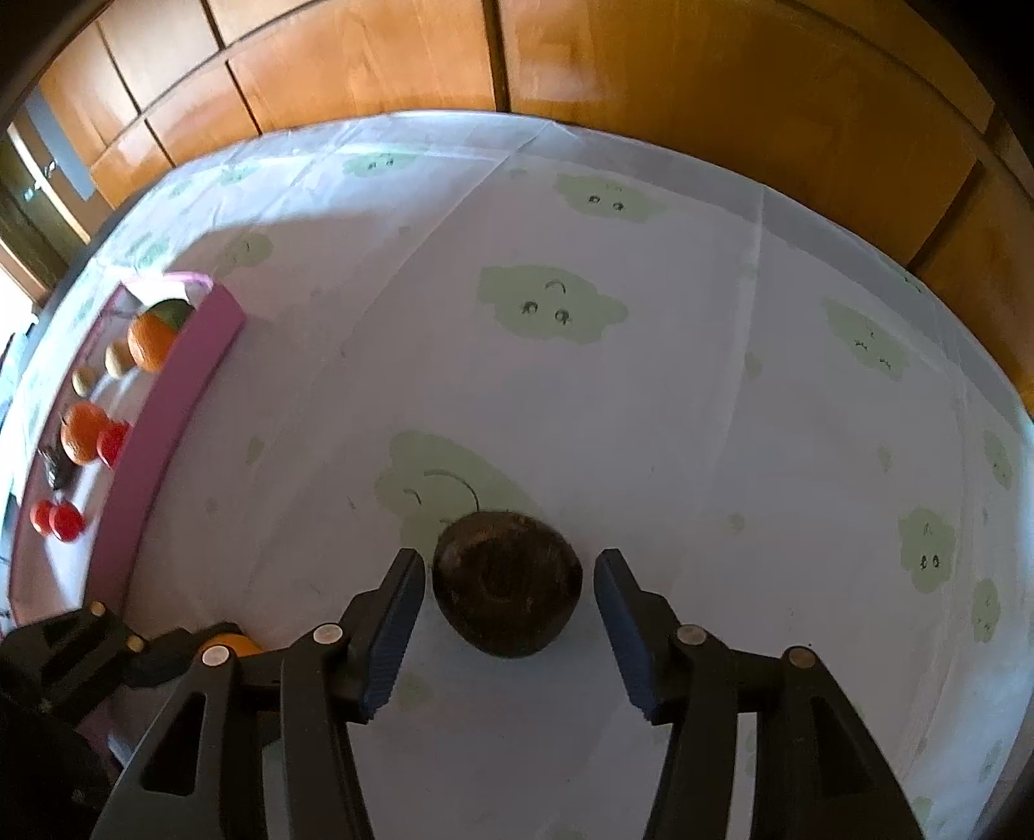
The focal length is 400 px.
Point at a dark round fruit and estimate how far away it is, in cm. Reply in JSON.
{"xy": [504, 572], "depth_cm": 10.2}
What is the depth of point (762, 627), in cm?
11.6
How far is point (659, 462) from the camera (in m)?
0.140
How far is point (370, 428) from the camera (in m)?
0.151
